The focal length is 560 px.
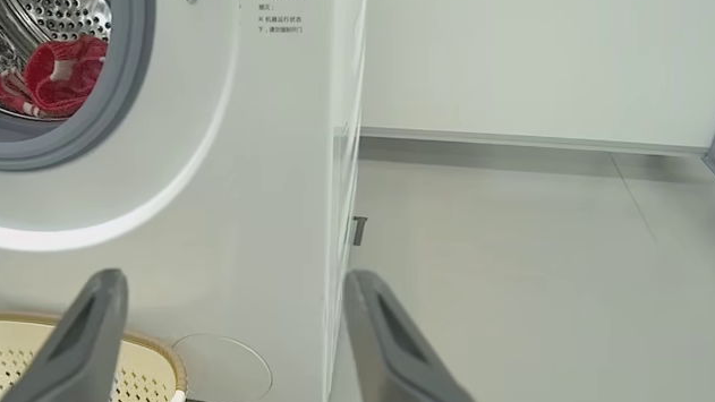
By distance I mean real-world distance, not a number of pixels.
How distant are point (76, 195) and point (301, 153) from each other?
0.196m

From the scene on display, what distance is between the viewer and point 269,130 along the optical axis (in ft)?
1.236

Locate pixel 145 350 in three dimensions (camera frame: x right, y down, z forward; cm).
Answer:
(-18.5, 13.0, 45.3)

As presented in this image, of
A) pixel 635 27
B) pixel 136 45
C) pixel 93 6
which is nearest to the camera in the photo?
pixel 136 45

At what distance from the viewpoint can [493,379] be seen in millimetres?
632

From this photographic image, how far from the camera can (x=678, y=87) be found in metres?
0.954

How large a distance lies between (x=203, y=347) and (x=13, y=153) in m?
0.237

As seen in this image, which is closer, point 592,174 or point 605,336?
point 605,336

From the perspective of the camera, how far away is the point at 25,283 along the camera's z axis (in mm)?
453

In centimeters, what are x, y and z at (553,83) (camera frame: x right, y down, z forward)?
(28.1, -17.1, 95.6)

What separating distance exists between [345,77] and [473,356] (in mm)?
389

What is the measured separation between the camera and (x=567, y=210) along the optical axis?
0.957 meters

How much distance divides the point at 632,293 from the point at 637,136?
0.309 meters

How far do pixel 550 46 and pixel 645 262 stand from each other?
1.097 feet

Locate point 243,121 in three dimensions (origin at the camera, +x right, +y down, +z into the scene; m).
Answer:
(-0.077, -0.054, 0.373)

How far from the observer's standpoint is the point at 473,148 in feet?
3.737

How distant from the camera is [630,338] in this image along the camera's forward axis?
0.709 metres

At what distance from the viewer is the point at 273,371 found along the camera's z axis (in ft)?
1.638

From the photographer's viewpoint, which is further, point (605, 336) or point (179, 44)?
point (605, 336)

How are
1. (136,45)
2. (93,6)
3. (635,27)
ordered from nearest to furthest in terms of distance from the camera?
(136,45)
(93,6)
(635,27)

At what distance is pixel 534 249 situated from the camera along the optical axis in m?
0.857

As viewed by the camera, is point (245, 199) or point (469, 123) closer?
point (245, 199)

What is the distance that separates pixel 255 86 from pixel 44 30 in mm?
499
